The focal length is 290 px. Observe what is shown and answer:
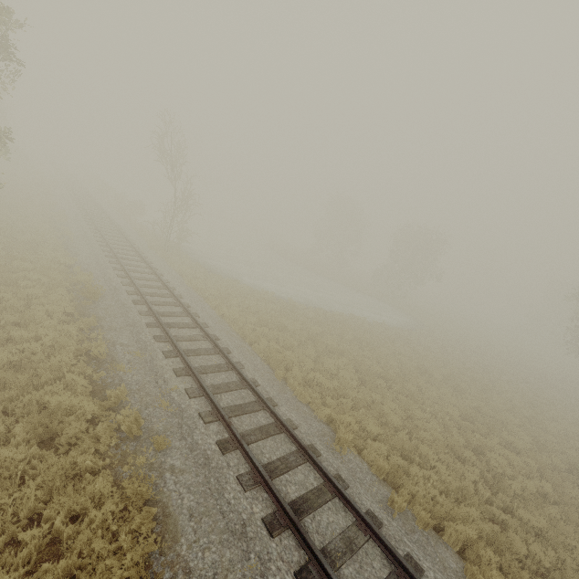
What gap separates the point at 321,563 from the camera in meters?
5.10

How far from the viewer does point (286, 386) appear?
10.8 metres

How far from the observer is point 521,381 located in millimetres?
24258

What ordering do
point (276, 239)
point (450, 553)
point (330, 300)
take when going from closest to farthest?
point (450, 553) → point (330, 300) → point (276, 239)

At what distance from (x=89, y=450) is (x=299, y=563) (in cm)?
472

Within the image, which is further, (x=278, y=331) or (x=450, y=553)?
(x=278, y=331)

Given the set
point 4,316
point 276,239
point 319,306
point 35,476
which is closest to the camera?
point 35,476

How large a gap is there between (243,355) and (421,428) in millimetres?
7744

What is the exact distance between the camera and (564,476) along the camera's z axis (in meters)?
11.9

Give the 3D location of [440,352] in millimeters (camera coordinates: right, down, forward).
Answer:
(12027, 5066, 23250)

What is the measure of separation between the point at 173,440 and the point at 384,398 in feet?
29.7

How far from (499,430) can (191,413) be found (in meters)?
13.6

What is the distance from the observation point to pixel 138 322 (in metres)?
10.9

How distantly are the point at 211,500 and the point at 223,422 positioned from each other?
1934 millimetres

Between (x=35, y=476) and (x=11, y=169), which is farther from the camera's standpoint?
(x=11, y=169)

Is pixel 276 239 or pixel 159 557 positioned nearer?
pixel 159 557

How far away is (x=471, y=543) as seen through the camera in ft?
25.4

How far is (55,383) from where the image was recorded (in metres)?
7.86

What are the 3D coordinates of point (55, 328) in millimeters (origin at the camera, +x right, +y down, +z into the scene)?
(-7417, 1234, 9244)
